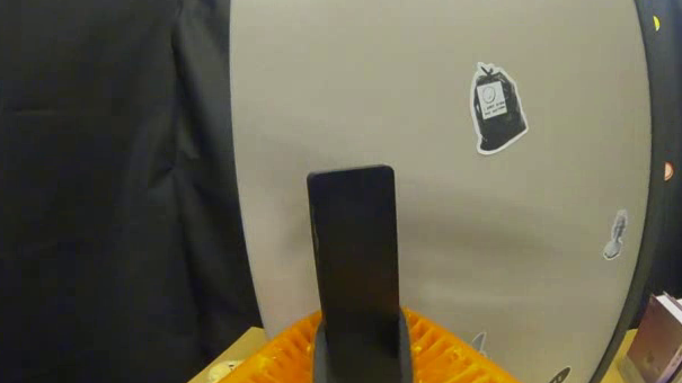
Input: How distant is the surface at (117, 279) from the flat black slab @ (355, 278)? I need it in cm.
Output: 103.9 centimetres
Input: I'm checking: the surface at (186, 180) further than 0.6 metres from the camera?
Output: Yes
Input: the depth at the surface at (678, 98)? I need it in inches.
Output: 26.4 inches
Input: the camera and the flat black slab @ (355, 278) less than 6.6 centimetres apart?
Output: No
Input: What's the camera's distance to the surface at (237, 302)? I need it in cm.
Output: 108.0 centimetres
